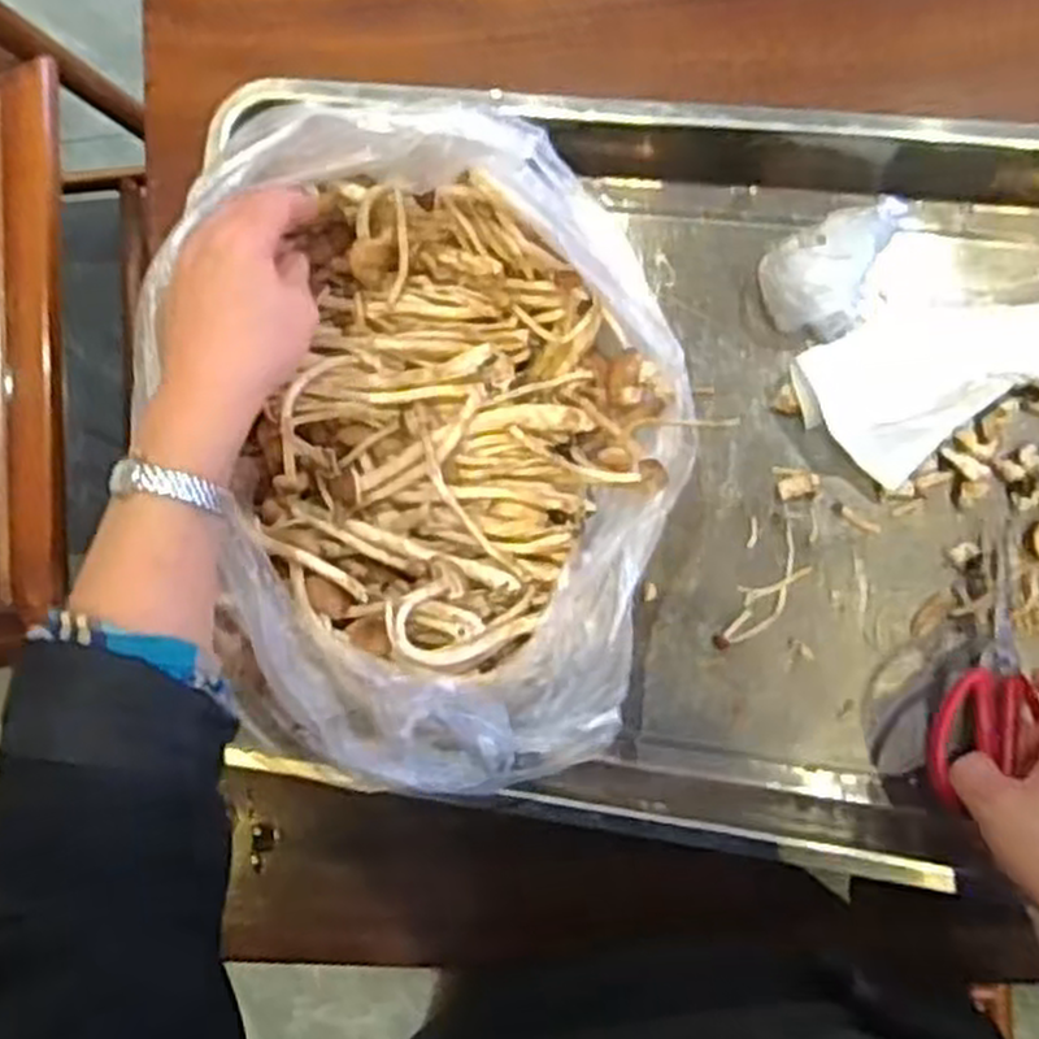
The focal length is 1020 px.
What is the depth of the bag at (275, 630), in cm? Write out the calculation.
Edge pixels: (427, 100), (427, 797)
Physical size ≈ 35.1 cm
Size in pixels = 797 − 100 = 697 px
Distance = focal length × physical size ÷ size in pixels = 1020 × 35.1 ÷ 697 = 51.4 cm
